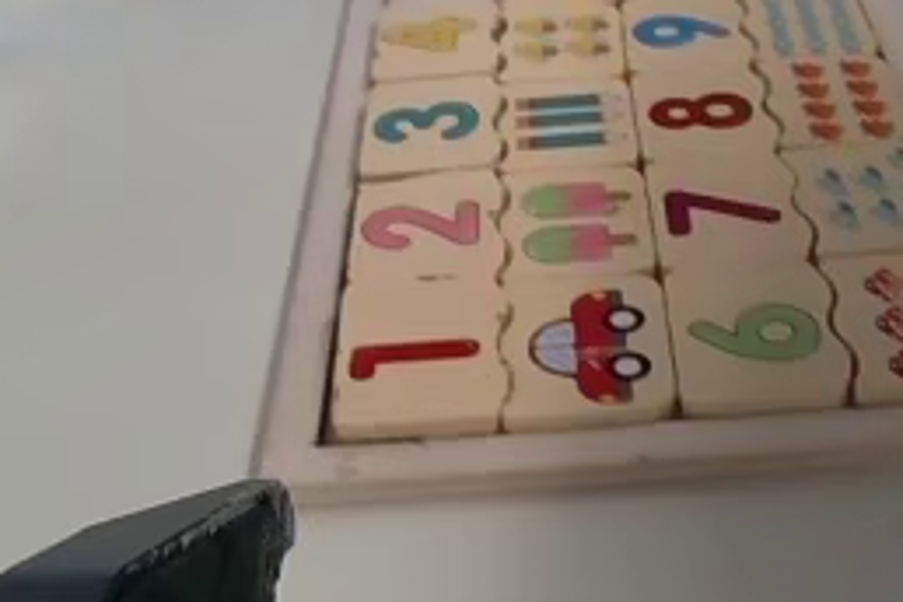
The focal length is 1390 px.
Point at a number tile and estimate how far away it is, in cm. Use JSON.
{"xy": [421, 344], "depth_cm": 22.9}
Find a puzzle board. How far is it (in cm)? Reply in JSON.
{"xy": [645, 218], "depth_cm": 25.8}
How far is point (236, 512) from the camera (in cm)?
8.9
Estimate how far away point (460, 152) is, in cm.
27.5
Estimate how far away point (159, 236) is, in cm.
26.4
